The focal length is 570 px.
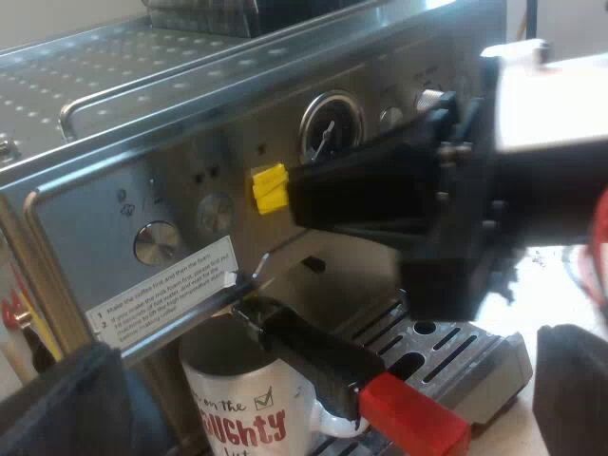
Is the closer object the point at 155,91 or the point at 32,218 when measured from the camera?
the point at 32,218

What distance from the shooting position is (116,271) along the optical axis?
229 millimetres

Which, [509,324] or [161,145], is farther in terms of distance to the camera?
[509,324]

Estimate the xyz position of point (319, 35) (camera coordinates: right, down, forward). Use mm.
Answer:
(4, -98, 275)

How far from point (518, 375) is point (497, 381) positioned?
0.095 feet

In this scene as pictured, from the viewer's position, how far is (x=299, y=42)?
0.889 feet

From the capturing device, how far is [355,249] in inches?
19.54

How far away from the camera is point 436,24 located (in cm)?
30.8

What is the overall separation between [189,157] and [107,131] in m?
0.035

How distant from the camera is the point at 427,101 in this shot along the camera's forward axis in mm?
317

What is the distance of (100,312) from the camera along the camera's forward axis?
23.0cm

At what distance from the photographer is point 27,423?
8.6cm

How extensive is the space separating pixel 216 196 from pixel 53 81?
121mm

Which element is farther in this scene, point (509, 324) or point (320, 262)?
point (509, 324)

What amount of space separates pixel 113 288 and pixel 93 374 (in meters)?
0.132

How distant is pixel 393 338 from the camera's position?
482mm

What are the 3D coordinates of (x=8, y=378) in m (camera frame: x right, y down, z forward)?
(-0.274, 0.123, 0.524)
